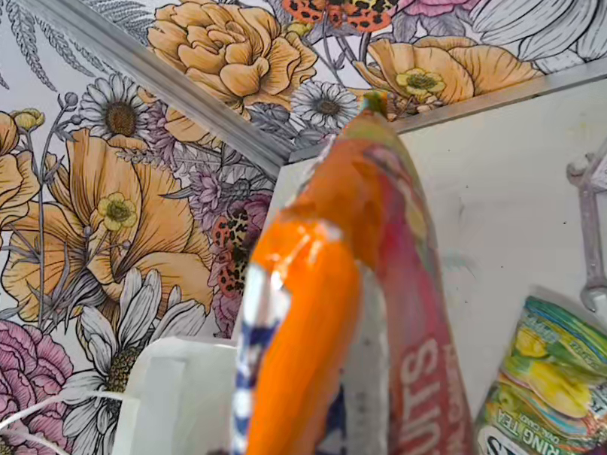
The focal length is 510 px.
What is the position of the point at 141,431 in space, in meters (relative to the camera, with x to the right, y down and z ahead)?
(-0.129, 0.148, 0.394)

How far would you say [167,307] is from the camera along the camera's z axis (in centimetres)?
83.3

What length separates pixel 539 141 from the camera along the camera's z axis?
589 millimetres

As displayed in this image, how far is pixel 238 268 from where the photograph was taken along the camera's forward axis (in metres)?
0.935

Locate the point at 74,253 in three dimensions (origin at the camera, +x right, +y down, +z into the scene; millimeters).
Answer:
(-349, 36, 735)

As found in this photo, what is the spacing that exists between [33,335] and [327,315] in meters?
0.745

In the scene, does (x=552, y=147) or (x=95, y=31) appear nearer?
(x=552, y=147)

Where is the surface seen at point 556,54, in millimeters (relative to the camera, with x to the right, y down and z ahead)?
(286, -188, 607)

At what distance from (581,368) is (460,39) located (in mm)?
363

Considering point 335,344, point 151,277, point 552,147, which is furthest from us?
point 151,277

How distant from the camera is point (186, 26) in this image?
72.9 centimetres

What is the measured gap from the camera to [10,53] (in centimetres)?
68.7

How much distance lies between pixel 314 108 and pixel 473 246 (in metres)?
0.365

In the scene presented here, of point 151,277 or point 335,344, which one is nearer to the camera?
point 335,344

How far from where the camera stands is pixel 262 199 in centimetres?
98.4

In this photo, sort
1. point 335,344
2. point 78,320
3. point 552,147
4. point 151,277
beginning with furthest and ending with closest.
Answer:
point 151,277, point 78,320, point 552,147, point 335,344

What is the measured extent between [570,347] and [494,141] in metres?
0.255

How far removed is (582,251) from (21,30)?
2.514 ft

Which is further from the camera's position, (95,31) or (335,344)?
(95,31)

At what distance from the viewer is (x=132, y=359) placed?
2.585 ft

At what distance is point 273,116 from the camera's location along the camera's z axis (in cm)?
89.7

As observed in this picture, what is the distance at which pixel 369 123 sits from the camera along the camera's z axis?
11.2cm

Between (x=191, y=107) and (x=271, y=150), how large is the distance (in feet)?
0.588
